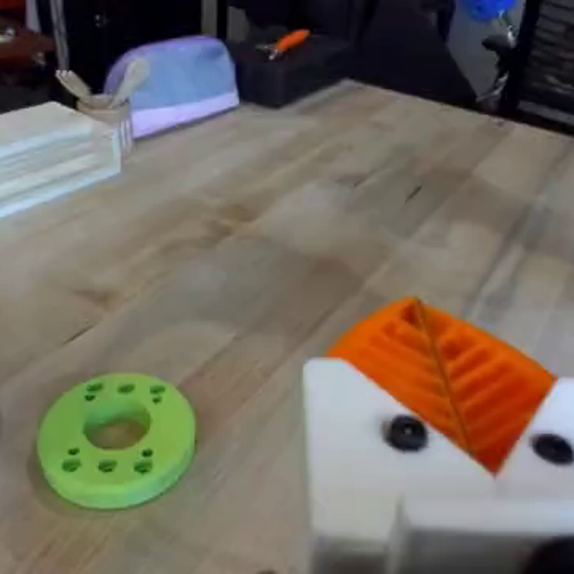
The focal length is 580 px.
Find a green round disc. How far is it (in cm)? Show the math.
Pixel: (98, 477)
Opposite edges: (39, 441), (193, 441)
Apparent span = 193 − 39 = 154 px
Real span ≈ 8.6 cm
Distance = focal length × real span / apparent span = 580 × 8.6 / 154 = 32.4 cm
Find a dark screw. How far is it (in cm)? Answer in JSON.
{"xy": [407, 429], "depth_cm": 12.1}
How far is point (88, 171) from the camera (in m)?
0.618
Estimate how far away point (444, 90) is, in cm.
188.9
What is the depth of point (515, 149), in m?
0.798
